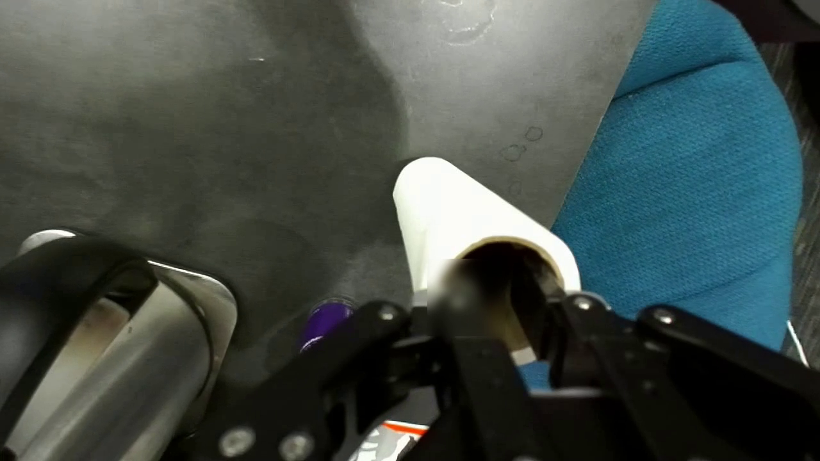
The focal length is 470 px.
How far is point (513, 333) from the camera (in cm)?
16.8
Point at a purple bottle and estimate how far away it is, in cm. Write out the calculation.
Location: (331, 311)
Opposite edges: (301, 335), (347, 299)
Apparent span = √((347 − 301)² + (335 − 299)²) = 58 px
True span ≈ 5.0 cm
Distance from the camera = focal length × true span / apparent span = 470 × 5.0 / 58 = 40.5 cm
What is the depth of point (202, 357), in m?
0.373
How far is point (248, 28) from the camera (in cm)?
32.3
